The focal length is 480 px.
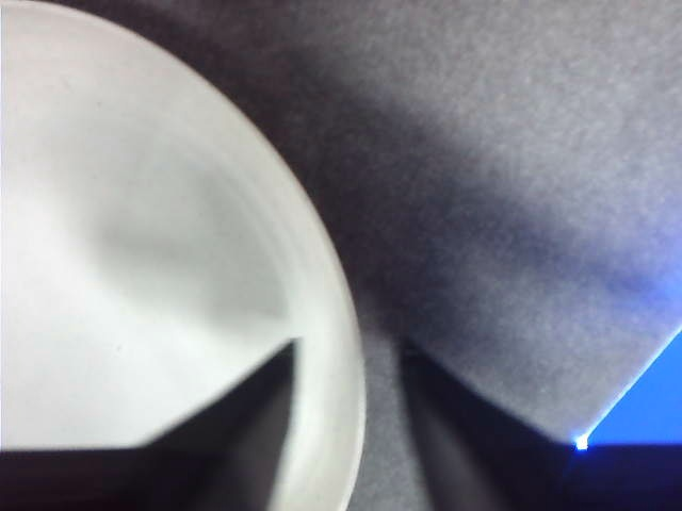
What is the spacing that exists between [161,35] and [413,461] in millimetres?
144

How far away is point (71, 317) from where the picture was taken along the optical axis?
14.8 cm

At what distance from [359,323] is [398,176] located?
44mm

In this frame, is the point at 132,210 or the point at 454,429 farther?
the point at 132,210

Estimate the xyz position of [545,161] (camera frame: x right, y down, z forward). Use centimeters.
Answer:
(4.9, -2.4, 12.2)

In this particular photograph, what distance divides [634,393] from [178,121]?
14.7 cm

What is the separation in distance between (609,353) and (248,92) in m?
0.120

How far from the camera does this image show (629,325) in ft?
0.419

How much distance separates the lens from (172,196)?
132mm

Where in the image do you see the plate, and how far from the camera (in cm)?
[139,278], 14.0 cm

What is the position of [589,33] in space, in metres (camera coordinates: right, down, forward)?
(0.056, -0.052, 0.114)

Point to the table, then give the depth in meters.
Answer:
(512, 160), 0.124 meters

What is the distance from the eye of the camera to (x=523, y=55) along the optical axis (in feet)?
0.386

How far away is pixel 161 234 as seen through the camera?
5.32 inches

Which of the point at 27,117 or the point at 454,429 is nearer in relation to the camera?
the point at 454,429

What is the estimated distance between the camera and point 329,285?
12.7 cm

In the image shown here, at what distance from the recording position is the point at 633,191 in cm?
12.0

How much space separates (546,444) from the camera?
0.077m
